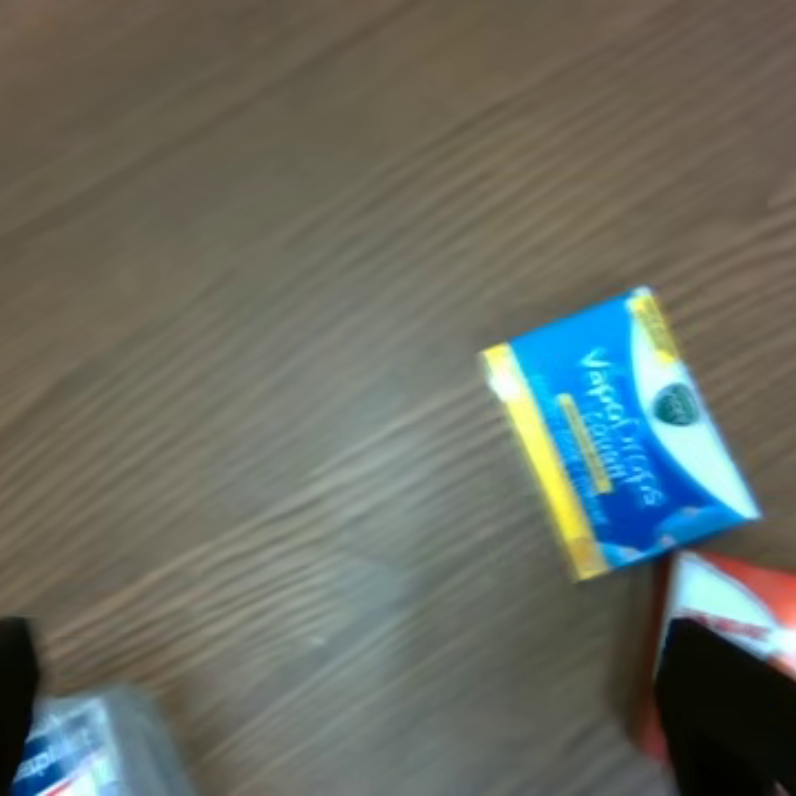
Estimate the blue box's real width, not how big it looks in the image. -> I'd put it at 7.8 cm.
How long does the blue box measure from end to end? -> I'd put the blue box at 11.1 cm.
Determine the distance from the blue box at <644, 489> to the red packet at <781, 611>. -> About 7.1 cm, straight-line.
